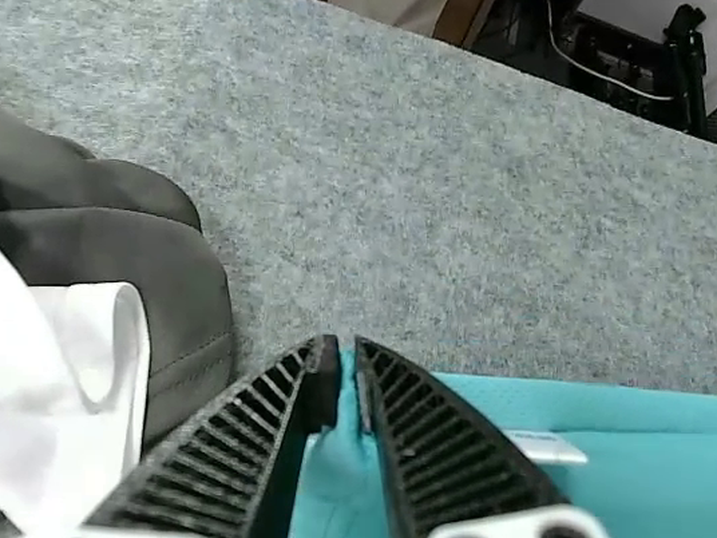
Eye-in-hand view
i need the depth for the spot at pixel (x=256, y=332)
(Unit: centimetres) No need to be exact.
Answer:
22 centimetres.
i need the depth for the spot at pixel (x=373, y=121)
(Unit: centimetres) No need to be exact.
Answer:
28 centimetres.
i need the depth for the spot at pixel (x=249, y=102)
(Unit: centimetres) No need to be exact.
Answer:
27 centimetres.
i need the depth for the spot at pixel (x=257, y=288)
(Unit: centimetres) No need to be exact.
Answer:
23 centimetres.
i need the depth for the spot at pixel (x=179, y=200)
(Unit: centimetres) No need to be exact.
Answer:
24 centimetres.
